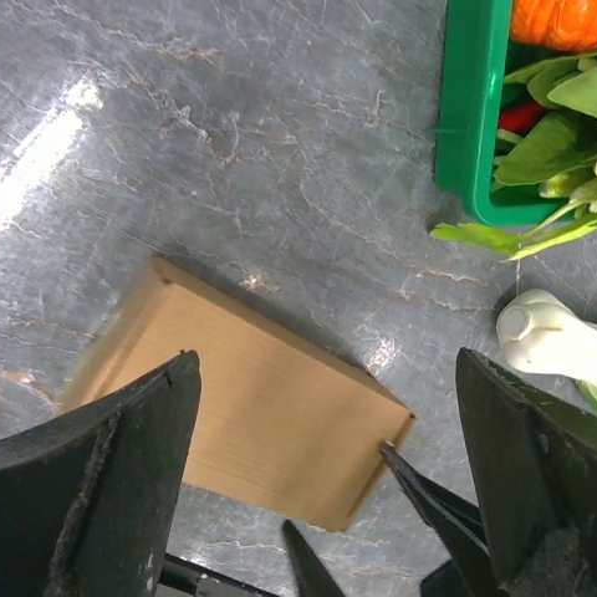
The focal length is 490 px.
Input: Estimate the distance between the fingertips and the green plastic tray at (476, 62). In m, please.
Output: 0.184 metres
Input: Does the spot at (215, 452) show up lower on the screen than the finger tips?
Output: yes
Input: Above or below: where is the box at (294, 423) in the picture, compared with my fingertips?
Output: below
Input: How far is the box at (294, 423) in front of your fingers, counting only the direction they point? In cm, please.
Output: 4.1 centimetres
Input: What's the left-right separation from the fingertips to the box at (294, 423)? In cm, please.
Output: left: 1.9 centimetres
